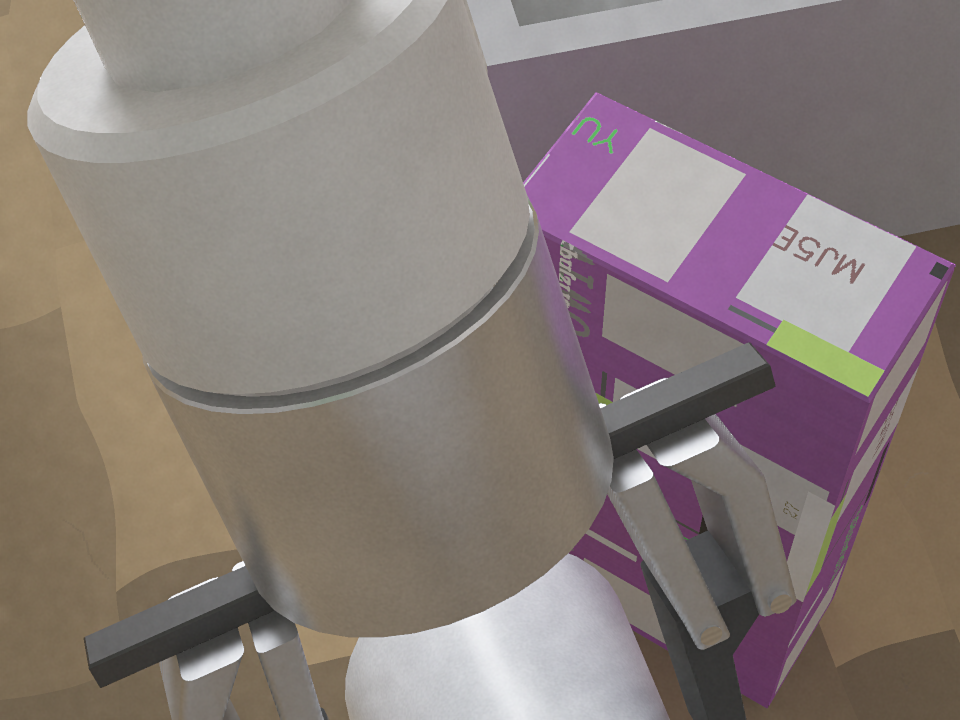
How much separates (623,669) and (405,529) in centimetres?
11.5

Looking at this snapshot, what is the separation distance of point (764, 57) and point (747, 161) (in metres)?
0.046

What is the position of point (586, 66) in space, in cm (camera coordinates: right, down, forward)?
(2.9, -7.9, 47.7)

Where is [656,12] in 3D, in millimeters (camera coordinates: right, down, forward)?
(47, -93, 477)

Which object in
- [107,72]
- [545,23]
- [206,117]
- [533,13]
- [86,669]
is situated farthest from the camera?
[533,13]

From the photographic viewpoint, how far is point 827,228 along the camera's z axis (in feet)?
1.245

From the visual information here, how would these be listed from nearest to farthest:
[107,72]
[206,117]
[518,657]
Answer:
[206,117] < [107,72] < [518,657]

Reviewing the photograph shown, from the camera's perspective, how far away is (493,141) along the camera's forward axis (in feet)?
0.895

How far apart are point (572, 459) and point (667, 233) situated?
0.096 meters

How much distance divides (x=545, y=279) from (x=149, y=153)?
0.237ft

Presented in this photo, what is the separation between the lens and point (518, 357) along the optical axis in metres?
0.281

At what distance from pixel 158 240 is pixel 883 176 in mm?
346

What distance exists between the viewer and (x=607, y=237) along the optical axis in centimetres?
37.9

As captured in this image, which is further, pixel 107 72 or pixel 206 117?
pixel 107 72

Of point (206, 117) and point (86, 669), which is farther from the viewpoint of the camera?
point (86, 669)

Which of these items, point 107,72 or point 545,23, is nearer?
point 107,72

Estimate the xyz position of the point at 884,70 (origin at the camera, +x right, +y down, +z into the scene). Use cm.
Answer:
(11.6, -8.3, 50.9)

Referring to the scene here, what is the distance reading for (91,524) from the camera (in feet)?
1.744

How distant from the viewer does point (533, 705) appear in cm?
36.5

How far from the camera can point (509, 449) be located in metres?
0.284

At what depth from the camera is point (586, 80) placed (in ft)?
1.582

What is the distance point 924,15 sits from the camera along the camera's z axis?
1.616 feet

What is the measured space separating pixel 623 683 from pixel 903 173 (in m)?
0.241
